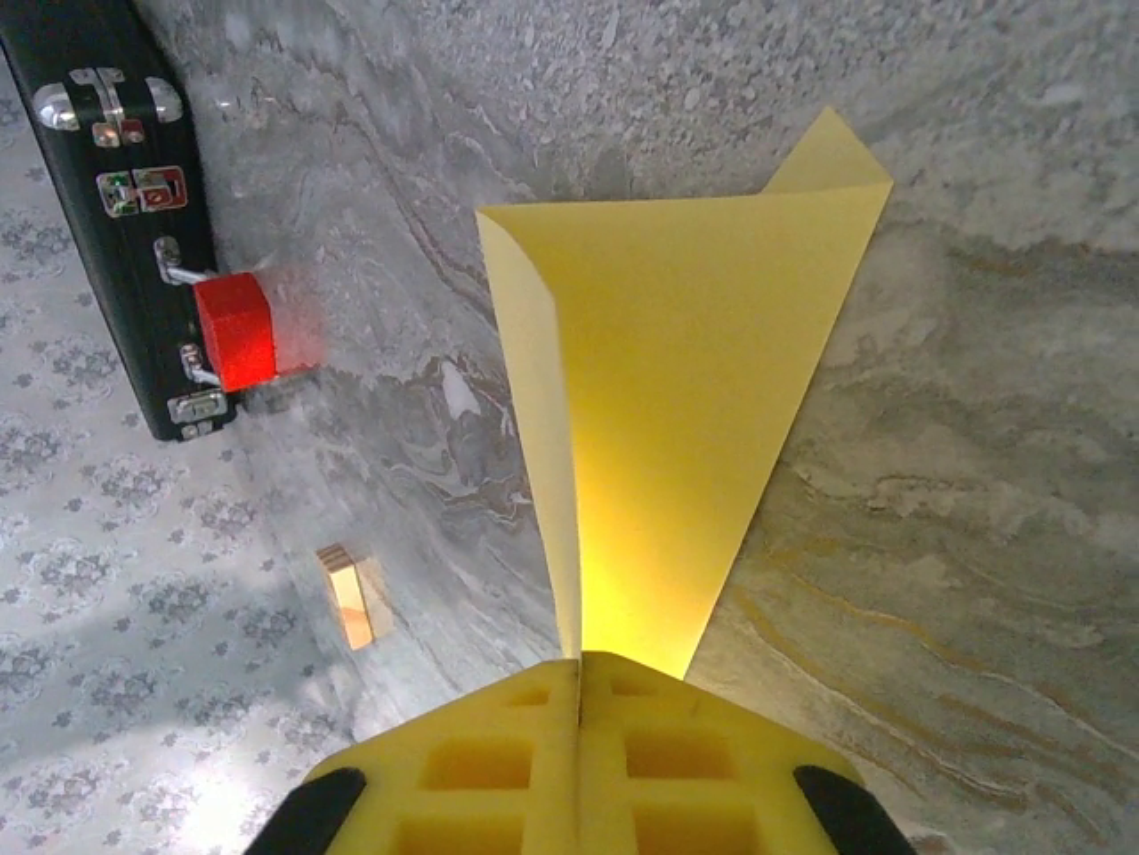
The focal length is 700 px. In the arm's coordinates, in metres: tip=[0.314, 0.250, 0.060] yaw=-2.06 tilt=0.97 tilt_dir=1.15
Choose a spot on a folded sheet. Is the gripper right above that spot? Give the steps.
Folded sheet: at (687, 357)
Where the gripper would land: (796, 567)
Offset right in the picture: about -0.013 m
Offset up in the picture: about 0.036 m
Picture right, in the arm's axes = (cos(yaw), sin(yaw)) = (cos(-2.06), sin(-2.06)) = (-0.470, -0.883)
Picture up, in the arm's axes = (-sin(yaw), cos(yaw)) = (0.883, -0.470)
Move = offset right * picture right + offset up * picture up = -0.013 * (-0.470, -0.883) + 0.036 * (0.883, -0.470) = (0.038, -0.005) m
Goal = tip + move = (0.314, 0.250) + (0.038, -0.005) = (0.352, 0.245) m
Distance to move = sqrt(0.038^2 + (-0.005)^2) = 0.038 m
Lined up (within 0.02 m)? 0.038 >= 0.02, so no
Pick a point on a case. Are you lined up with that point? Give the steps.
Case: at (105, 195)
Where the gripper would land: (796, 567)
Offset right in the picture: about -0.406 m
Offset up in the picture: about 0.015 m
Picture right, in the arm's axes = (cos(yaw), sin(yaw)) = (cos(-2.06), sin(-2.06)) = (-0.470, -0.883)
Picture up, in the arm's axes = (-sin(yaw), cos(yaw)) = (0.883, -0.470)
Move = offset right * picture right + offset up * picture up = -0.406 * (-0.470, -0.883) + 0.015 * (0.883, -0.470) = (0.204, 0.351) m
Goal = tip + move = (0.314, 0.250) + (0.204, 0.351) = (0.518, 0.601) m
Distance to move = sqrt(0.204^2 + 0.351^2) = 0.406 m
Lined up (within 0.02 m)? 0.406 >= 0.02, so no
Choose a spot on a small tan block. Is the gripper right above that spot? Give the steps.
Small tan block: at (351, 597)
Where the gripper would land: (796, 567)
Offset right in the picture: about -0.282 m
Offset up in the picture: about -0.206 m
Picture right, in the arm's axes = (cos(yaw), sin(yaw)) = (cos(-2.06), sin(-2.06)) = (-0.470, -0.883)
Picture up, in the arm's axes = (-sin(yaw), cos(yaw)) = (0.883, -0.470)
Move = offset right * picture right + offset up * picture up = -0.282 * (-0.470, -0.883) + (-0.206) * (0.883, -0.470) = (-0.049, 0.346) m
Goal = tip + move = (0.314, 0.250) + (-0.049, 0.346) = (0.265, 0.596) m
Distance to move = sqrt((-0.049)^2 + 0.346^2) = 0.349 m
Lined up (within 0.02 m)? 0.349 >= 0.02, so no
